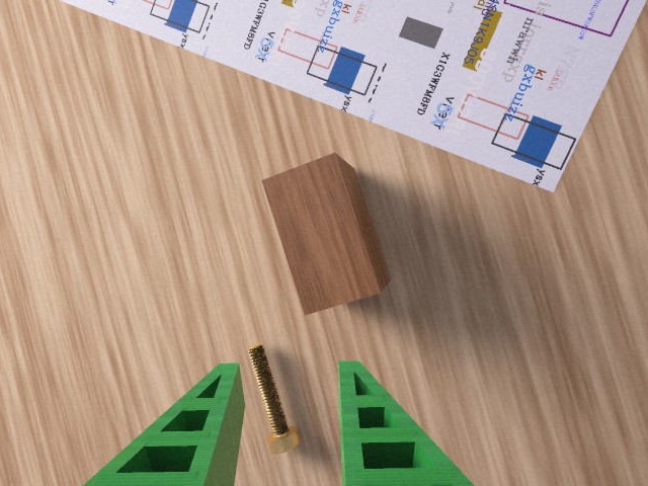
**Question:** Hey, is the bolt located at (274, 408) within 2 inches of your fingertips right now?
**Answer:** No.

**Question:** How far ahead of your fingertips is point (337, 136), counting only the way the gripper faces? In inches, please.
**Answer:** About 5 inches.

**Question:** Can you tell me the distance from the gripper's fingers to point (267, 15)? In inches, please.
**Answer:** About 7 inches.

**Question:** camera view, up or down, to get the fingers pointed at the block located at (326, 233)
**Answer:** Up.

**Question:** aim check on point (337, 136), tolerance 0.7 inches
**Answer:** No.

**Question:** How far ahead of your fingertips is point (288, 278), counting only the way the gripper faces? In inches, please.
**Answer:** About 4 inches.

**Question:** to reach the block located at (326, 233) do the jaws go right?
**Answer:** Yes.

